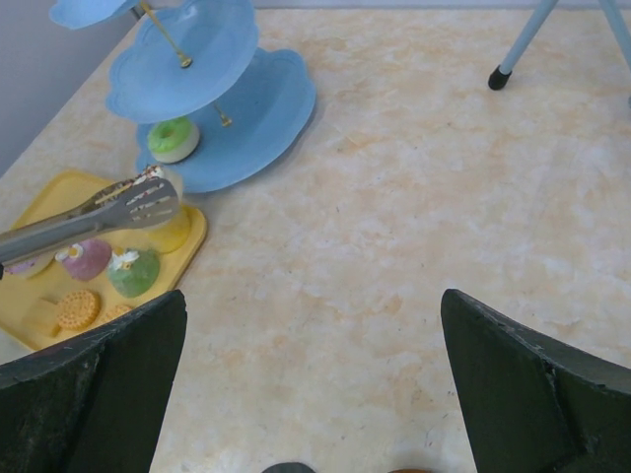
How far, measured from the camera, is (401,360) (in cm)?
35.8

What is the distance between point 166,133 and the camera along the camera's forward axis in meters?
0.560

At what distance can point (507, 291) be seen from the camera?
14.21 inches

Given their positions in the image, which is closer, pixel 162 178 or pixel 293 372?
pixel 293 372

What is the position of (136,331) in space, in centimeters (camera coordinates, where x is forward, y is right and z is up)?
(10.8, -4.5, -2.4)

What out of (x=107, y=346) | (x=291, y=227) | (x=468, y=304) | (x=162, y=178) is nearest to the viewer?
(x=107, y=346)

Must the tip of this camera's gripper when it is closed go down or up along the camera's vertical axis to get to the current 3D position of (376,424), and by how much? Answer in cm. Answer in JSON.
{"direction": "down", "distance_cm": 13.0}

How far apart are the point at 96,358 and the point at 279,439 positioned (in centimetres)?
30.4

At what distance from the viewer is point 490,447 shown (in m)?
0.106

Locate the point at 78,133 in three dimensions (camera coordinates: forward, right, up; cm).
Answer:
(69.1, -38.2, 16.6)

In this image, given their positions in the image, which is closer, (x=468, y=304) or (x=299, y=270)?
(x=468, y=304)

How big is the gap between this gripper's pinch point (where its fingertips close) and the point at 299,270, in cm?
28.7

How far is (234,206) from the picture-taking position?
50.6cm

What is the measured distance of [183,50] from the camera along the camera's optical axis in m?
0.509

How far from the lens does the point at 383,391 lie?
1.150 ft

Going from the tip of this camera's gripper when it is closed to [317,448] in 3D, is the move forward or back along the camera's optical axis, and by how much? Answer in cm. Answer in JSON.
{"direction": "forward", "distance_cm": 19.4}

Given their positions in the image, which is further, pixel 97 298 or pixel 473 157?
pixel 97 298

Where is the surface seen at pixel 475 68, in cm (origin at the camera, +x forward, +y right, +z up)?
(50.4, 19.2, 20.1)

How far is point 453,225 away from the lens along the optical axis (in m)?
0.408

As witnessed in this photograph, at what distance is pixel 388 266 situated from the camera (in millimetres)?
406

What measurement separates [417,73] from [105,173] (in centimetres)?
45.0

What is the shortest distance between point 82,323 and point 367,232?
12.85 inches

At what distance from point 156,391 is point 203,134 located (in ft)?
1.660

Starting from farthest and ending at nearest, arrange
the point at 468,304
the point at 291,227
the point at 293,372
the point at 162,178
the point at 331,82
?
1. the point at 331,82
2. the point at 291,227
3. the point at 162,178
4. the point at 293,372
5. the point at 468,304

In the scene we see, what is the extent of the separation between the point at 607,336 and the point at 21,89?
2.994 feet

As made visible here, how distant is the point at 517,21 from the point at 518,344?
0.562 meters

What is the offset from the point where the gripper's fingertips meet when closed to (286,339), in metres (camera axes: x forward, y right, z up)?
(0.252, -0.026, -0.075)
